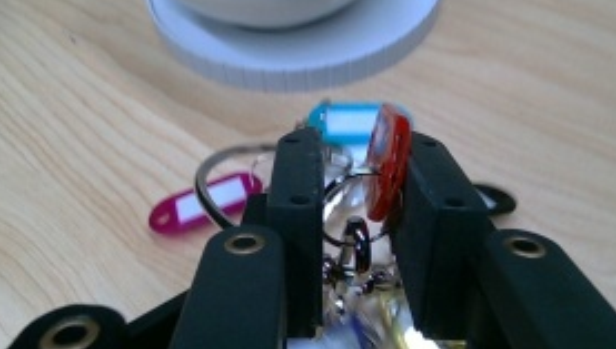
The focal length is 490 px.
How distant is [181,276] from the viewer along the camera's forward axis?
0.189 m

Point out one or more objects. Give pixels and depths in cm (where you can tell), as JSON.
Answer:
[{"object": "light blue tag", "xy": [352, 121], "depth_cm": 21.4}, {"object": "red tag", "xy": [388, 158]}, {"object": "magenta tag", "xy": [174, 216], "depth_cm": 19.9}]

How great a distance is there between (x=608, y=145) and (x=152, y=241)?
0.200 meters

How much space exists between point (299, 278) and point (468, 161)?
15.0cm

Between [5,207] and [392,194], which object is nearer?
[392,194]

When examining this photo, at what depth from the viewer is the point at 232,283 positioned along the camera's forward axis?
64 millimetres

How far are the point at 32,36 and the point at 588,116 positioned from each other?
29.6cm

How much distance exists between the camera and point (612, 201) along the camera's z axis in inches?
7.69

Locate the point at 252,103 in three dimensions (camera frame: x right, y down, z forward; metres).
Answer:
(-0.027, -0.035, 0.236)

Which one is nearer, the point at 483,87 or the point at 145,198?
the point at 145,198

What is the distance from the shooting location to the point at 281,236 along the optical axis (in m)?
0.079

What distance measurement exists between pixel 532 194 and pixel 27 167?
22.3 centimetres

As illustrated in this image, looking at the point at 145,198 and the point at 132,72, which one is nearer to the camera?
the point at 145,198

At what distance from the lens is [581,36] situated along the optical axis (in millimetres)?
249

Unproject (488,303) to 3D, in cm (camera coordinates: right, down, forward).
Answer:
(2.6, 1.9, 7.1)

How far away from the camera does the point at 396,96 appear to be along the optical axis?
23.2cm

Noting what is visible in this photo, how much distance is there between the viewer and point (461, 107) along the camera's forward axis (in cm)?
22.6

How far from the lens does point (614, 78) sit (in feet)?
0.759
